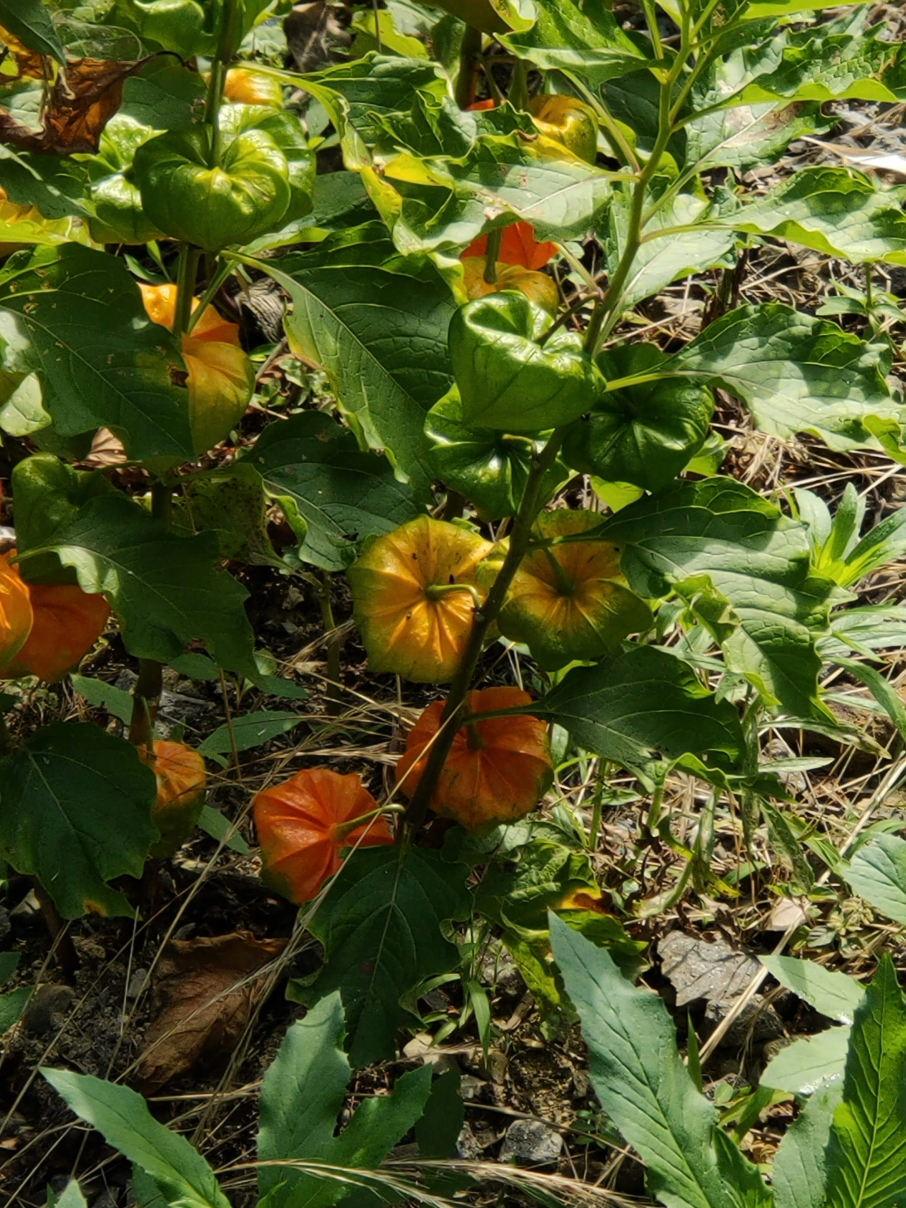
Prompt: What is the real-world size of the orange lantern husk at pixel 207,366 at its longest? (Unit: cm) Round it.
Response: ~5 centimetres.

Prompt: What is the distance between the green leaf at pixel 373,336 and the orange lantern husk at pixel 207,366, measured point to point? (Unit: cm) Round it.
Response: ~6 centimetres.

